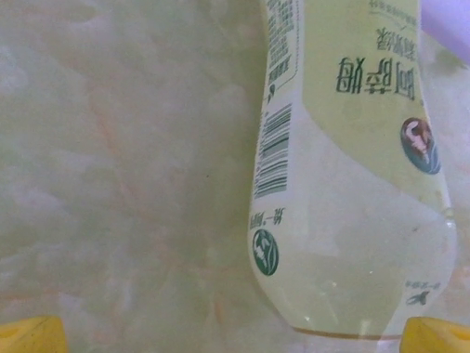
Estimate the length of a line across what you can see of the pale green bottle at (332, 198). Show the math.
Real size ≈ 5.6 cm
Edge pixels: (252, 198), (448, 198)
Size in pixels = 448 - 252 = 196 px
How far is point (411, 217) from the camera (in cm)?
9.4
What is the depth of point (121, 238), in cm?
11.9
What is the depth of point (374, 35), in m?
0.11
